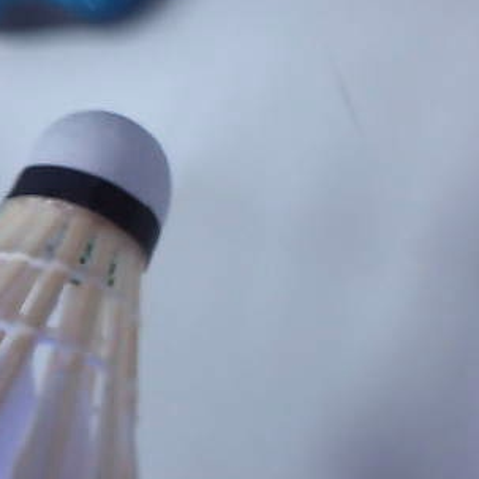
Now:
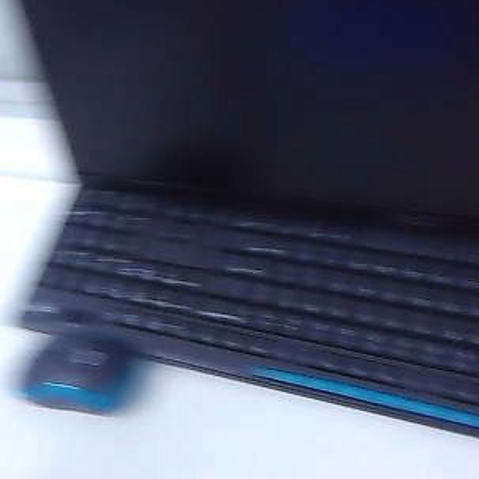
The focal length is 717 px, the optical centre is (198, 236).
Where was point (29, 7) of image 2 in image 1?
out of view
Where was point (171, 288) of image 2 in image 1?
out of view
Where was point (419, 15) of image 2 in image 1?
out of view
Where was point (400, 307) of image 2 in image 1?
out of view
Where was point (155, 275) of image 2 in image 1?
out of view
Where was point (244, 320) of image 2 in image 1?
out of view
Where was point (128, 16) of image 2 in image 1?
out of view
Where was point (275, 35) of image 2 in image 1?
out of view
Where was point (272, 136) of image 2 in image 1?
out of view
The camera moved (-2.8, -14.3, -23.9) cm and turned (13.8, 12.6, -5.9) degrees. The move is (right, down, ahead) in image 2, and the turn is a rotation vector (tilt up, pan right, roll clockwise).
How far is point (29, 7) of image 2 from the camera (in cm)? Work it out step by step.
Same point in image 1: out of view, so can't triangulate
Depth ≈ 46.7 cm
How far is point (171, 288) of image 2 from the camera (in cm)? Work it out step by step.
Same point in image 1: out of view, so can't triangulate
Depth ≈ 54.9 cm
